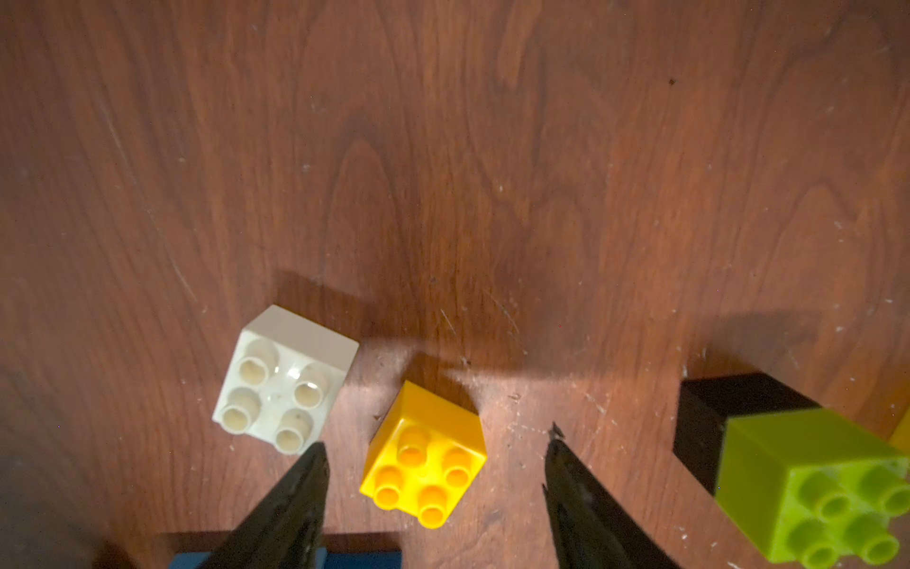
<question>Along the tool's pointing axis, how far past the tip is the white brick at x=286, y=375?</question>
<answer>About 10 millimetres, forward only.</answer>
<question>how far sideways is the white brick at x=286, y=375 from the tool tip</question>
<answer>My estimate is 48 millimetres to the left.</answer>
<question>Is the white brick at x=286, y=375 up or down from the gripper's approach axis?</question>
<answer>For pointing at the white brick at x=286, y=375, the required vertical shift in the gripper's frame is up.</answer>
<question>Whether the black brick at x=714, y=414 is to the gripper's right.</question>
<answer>yes</answer>
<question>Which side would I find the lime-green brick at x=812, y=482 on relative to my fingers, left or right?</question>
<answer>From what I can see, right.</answer>
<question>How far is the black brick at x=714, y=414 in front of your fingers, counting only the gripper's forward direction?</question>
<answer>About 15 millimetres, forward only.</answer>
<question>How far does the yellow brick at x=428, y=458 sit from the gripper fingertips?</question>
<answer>The fingertips are 11 millimetres from the yellow brick at x=428, y=458.</answer>
